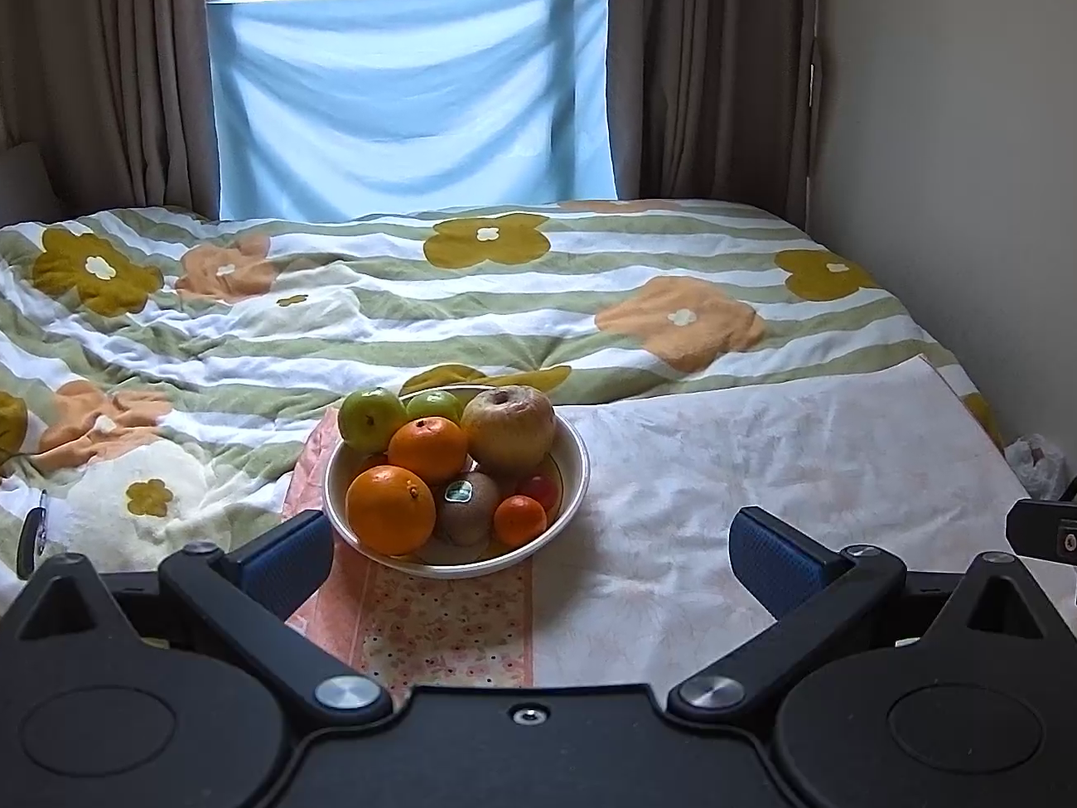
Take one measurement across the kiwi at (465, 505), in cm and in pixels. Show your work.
Real span: about 5.3 cm
Edges: (454, 543), (476, 471)
Span in the image = sqrt((476 - 454)^2 + (543 - 471)^2) = 75 px
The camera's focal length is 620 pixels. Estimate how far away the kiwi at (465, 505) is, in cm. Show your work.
Depth = focal length * real span / span in the image = 620 * 5.3 / 75 = 43.8 cm
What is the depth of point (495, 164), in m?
1.661
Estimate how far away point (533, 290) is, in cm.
112.0
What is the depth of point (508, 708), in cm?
6.1
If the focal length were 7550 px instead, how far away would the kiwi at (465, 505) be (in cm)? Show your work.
Depth = focal length * real span / span in the image = 7550 * 5.3 / 75 = 533.5 cm
